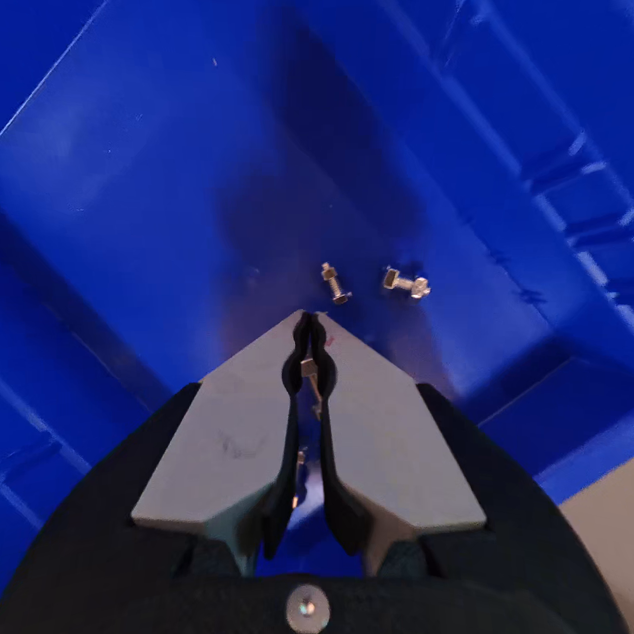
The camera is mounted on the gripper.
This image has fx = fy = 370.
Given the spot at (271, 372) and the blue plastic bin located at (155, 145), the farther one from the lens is the blue plastic bin located at (155, 145).
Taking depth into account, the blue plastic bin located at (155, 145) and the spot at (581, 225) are 0.174 m apart.
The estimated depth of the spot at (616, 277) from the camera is 0.120 m.
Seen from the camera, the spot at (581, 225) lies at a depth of 0.118 m.
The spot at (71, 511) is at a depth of 0.062 m.
